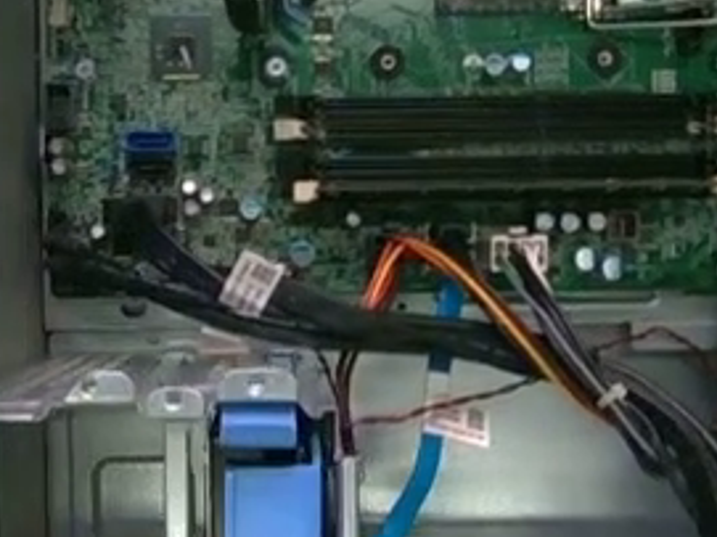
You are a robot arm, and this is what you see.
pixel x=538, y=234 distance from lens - 37.3 cm
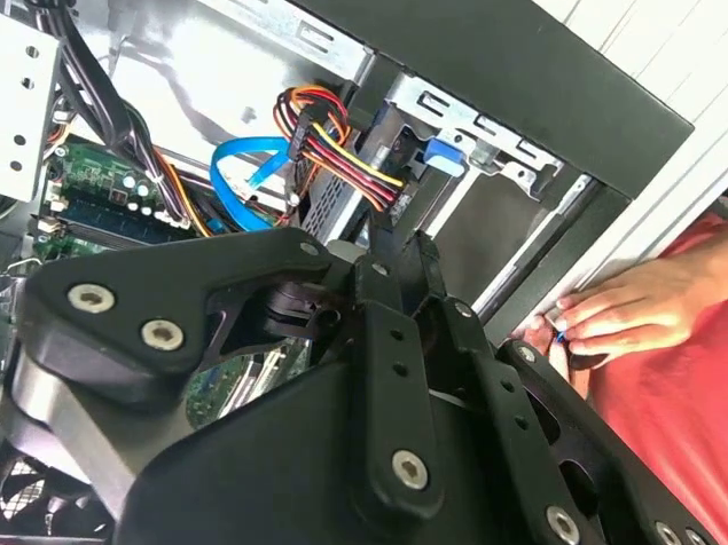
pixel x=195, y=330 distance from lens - 7.5 cm
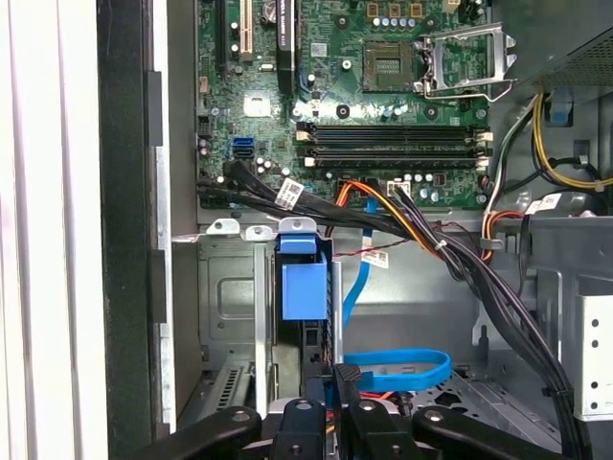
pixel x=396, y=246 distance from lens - 34.3 cm
